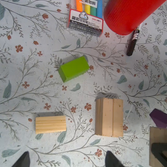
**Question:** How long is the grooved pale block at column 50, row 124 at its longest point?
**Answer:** 60 mm.

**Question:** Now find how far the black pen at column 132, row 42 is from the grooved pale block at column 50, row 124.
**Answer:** 301 mm.

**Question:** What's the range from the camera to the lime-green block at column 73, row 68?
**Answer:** 235 mm.

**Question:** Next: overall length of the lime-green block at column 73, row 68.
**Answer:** 67 mm.

